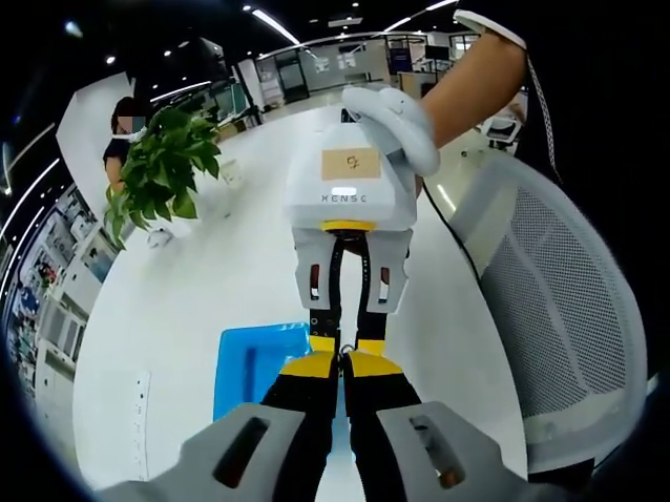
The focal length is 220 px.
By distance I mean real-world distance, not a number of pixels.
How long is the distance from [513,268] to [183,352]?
552 millimetres

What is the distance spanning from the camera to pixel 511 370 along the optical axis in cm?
21.9

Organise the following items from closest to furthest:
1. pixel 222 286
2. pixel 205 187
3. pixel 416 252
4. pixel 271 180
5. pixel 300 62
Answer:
pixel 416 252
pixel 222 286
pixel 271 180
pixel 205 187
pixel 300 62

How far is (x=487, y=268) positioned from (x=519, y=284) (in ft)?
0.27

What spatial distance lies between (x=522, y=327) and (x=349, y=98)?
347 mm

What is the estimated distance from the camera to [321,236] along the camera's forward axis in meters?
0.15

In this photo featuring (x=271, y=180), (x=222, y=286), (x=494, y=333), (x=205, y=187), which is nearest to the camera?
(x=494, y=333)

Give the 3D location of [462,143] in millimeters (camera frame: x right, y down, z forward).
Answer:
(1537, -1310, 2137)

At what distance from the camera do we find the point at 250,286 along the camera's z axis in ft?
1.17

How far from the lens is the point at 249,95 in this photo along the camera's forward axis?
1.26 meters

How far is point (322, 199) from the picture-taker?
90 millimetres

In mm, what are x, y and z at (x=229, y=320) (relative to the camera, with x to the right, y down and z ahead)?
(-170, 112, 316)

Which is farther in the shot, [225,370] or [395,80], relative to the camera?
[395,80]

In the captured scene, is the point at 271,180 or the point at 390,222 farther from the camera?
the point at 271,180

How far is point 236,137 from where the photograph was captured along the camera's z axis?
130.6cm

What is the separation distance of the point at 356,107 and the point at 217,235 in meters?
0.49

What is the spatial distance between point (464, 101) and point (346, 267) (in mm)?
278

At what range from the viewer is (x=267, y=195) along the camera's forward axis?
0.56 metres

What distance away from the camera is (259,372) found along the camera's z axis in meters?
0.25

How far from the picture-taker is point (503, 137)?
1359 millimetres

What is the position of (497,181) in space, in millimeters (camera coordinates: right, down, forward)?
(240, -104, 253)

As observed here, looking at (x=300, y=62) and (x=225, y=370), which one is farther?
(x=300, y=62)

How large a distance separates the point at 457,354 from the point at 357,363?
193 mm
